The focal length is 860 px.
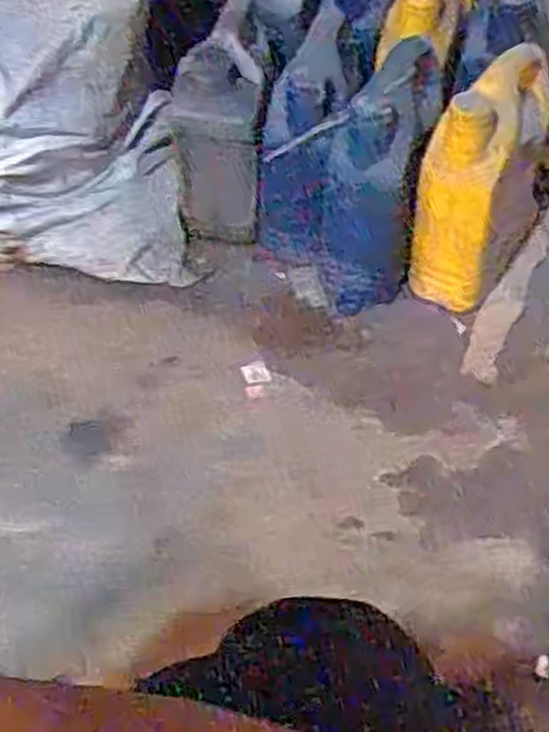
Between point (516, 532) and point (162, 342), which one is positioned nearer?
point (516, 532)

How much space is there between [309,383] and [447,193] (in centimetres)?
28.3

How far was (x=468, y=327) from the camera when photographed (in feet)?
3.626

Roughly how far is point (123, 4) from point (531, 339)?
0.647 meters

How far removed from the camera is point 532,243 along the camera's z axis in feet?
3.705

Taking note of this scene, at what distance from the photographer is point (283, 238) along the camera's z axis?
111.1 centimetres

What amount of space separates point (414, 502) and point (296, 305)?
12.28 inches

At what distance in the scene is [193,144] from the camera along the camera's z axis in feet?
3.477

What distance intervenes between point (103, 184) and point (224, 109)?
186mm

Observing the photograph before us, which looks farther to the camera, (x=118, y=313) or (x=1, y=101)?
(x=118, y=313)

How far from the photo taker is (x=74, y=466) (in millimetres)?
997

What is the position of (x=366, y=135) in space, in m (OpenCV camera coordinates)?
(0.108, -0.270, 0.990)

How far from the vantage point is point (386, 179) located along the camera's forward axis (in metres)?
1.038

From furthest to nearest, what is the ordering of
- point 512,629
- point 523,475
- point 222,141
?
1. point 222,141
2. point 523,475
3. point 512,629

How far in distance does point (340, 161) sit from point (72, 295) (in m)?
0.385

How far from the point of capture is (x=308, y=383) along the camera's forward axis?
3.377 ft

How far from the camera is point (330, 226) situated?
3.570 ft

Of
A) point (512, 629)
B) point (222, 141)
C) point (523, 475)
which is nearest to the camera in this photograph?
point (512, 629)

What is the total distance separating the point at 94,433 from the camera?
101.9cm

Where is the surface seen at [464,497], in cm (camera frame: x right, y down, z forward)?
(20.3, 13.9, 94.5)

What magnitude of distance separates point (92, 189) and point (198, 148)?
0.475 feet

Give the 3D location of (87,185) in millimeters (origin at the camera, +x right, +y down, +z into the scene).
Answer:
(-237, -228, 1064)

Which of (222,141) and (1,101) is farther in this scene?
(222,141)
